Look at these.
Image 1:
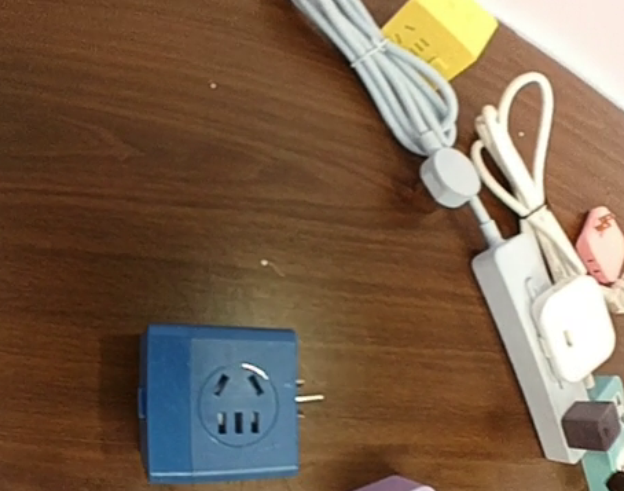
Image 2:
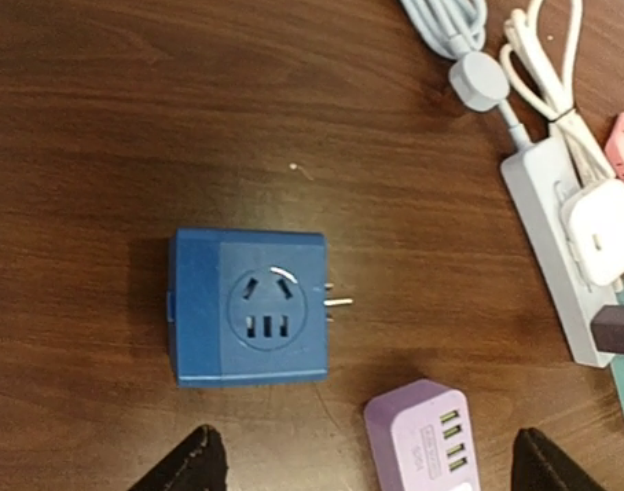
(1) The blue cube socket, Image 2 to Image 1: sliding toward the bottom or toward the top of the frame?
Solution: toward the bottom
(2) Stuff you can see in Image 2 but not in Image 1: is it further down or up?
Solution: down
